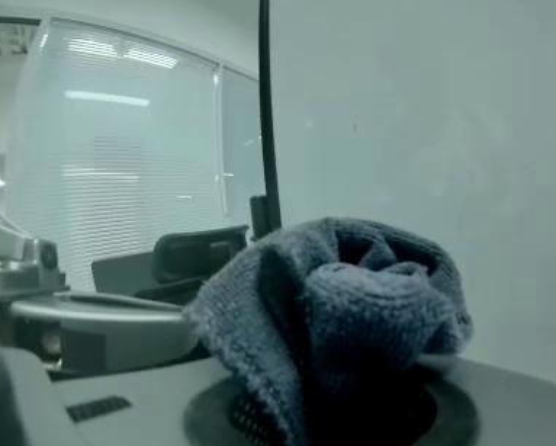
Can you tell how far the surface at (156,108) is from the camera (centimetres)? Approximately 134.6 centimetres.
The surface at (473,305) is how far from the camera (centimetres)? Approximately 12.1 centimetres.
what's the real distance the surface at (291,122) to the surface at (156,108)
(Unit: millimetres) Approximately 1517 millimetres.
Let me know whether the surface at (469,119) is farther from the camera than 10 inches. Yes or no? No.
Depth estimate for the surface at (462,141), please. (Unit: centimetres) Approximately 12.2 centimetres.
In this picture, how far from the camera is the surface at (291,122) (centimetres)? Approximately 25.1 centimetres.
